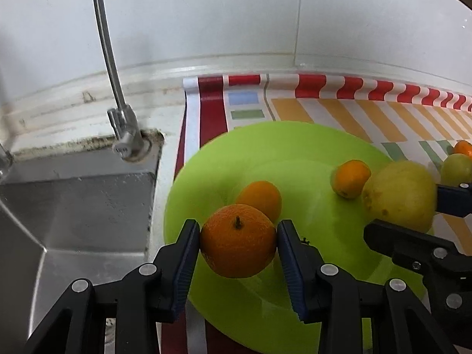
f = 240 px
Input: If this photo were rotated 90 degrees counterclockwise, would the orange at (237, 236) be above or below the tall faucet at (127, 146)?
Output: Above.
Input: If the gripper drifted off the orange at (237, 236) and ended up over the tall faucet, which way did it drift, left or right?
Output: Left.
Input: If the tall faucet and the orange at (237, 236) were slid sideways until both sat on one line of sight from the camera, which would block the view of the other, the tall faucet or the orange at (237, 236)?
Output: The orange.
